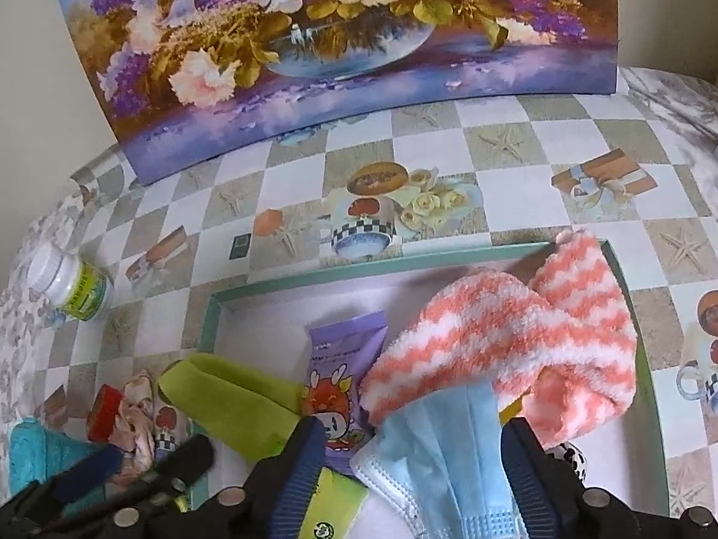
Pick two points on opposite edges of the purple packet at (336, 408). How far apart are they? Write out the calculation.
Real size: about 9.1 cm
Edge pixels: (329, 467), (349, 319)
Size in the image = sqrt((349 - 329)^2 + (467 - 319)^2) = 149 px
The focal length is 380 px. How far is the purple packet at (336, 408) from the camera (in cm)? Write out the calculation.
Distance = focal length * real size / size in the image = 380 * 9.1 / 149 = 23.2 cm
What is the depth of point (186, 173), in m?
0.376
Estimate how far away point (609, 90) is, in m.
0.316
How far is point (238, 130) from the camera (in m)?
0.351
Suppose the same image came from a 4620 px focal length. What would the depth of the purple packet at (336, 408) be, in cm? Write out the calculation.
Distance = focal length * real size / size in the image = 4620 * 9.1 / 149 = 282.2 cm
